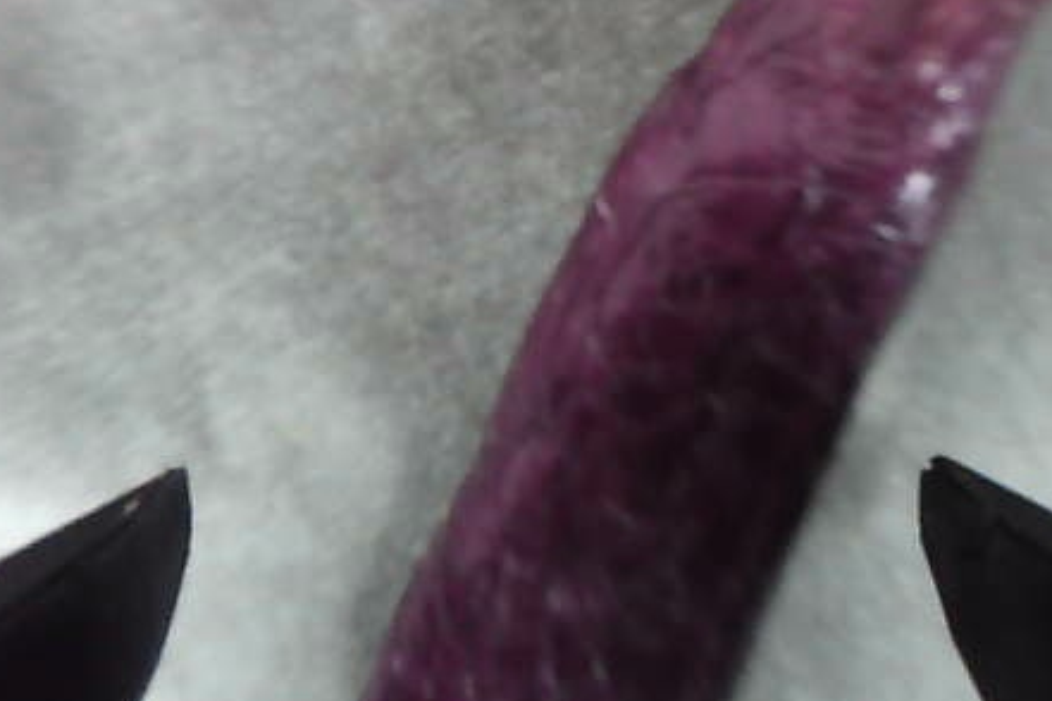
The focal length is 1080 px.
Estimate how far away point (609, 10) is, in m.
0.135
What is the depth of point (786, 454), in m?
0.109
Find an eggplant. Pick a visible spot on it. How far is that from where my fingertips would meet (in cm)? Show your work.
Where the fingertips would meet: at (558, 499), depth ≈ 13.3 cm
Eggplant: at (554, 678), depth ≈ 11.3 cm
Ahead = object depth - fingertip depth = 11.3 - 13.3 = -2.0 cm
Right of the fingertips ≈ 0.0 cm
Down from the fingertips ≈ 1.4 cm
Distance = √(ahead² + right² + down²) = √((-2.0)² + 0.0² + 1.4²) = 2.4 cm
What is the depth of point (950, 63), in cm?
10.2
